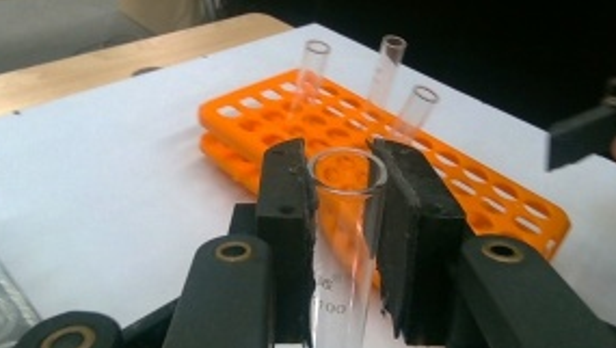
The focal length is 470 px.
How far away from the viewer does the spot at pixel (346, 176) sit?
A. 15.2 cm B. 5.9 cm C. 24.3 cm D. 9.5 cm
D
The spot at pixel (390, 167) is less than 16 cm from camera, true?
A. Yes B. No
A
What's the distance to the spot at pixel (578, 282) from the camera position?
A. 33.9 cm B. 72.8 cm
A
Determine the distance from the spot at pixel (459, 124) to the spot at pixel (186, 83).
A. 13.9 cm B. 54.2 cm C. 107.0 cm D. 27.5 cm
D
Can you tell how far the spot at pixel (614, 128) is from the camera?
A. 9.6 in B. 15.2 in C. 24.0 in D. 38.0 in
A
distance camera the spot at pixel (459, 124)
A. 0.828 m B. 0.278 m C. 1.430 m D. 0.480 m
D
